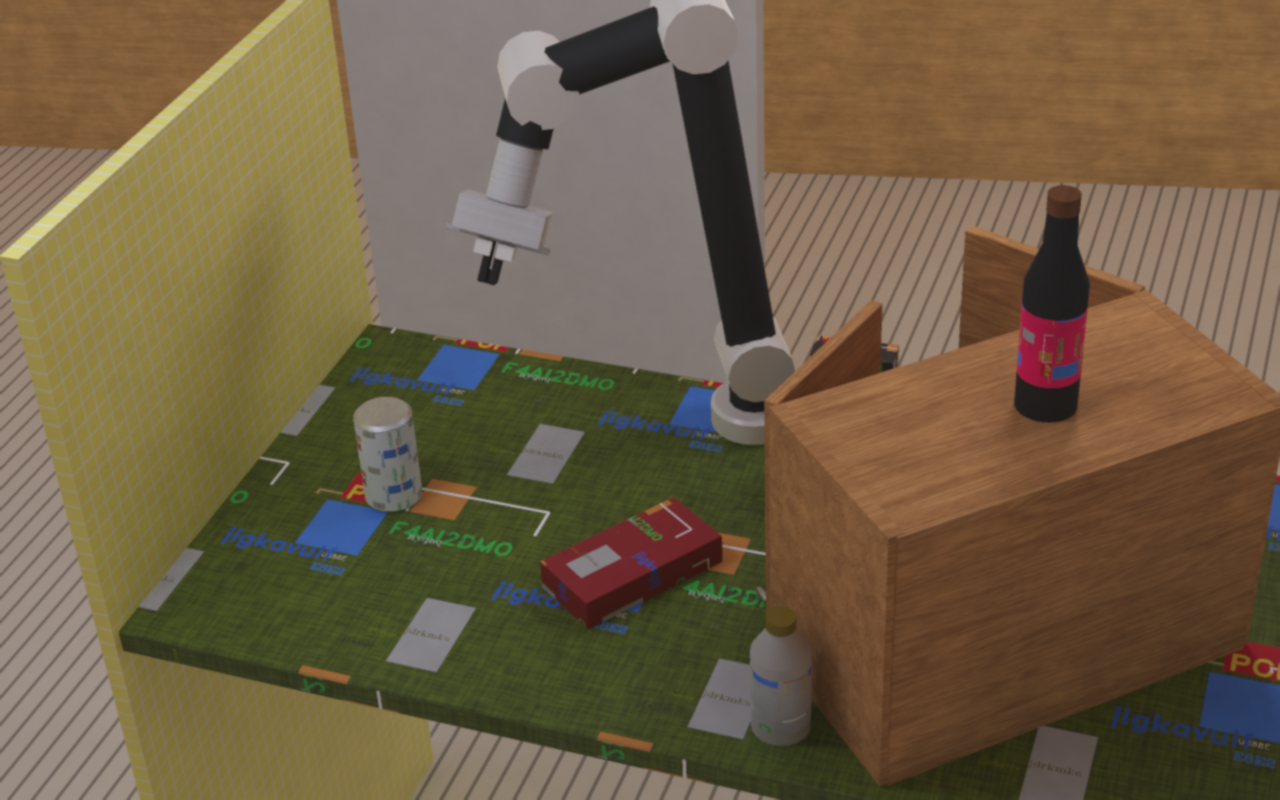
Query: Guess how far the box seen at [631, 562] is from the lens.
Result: 2.23 m
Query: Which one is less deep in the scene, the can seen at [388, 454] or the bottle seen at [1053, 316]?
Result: the bottle
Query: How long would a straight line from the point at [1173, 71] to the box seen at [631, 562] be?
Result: 2.56 m
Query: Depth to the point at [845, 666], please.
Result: 2.00 m
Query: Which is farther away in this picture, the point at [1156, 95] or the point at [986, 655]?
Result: the point at [1156, 95]
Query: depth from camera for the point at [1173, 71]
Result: 4.35 m
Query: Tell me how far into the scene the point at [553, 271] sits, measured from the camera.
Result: 3.69 m
